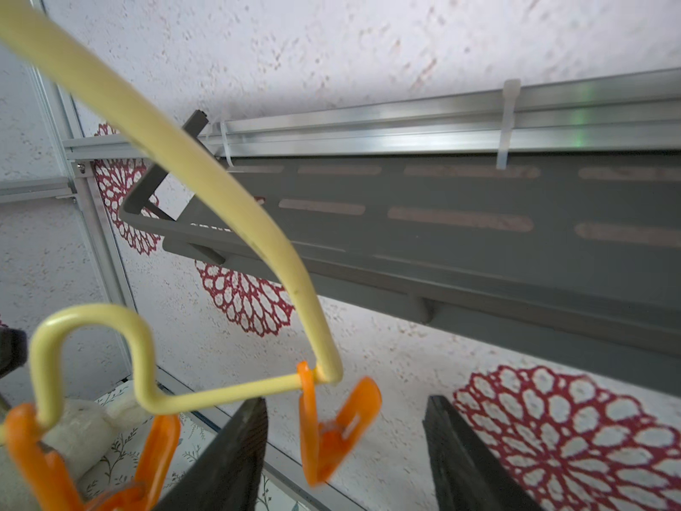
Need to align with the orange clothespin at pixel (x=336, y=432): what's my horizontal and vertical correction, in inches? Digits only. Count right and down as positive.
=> (-0.2, +1.4)
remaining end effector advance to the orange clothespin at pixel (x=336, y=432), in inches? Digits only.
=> 0.7
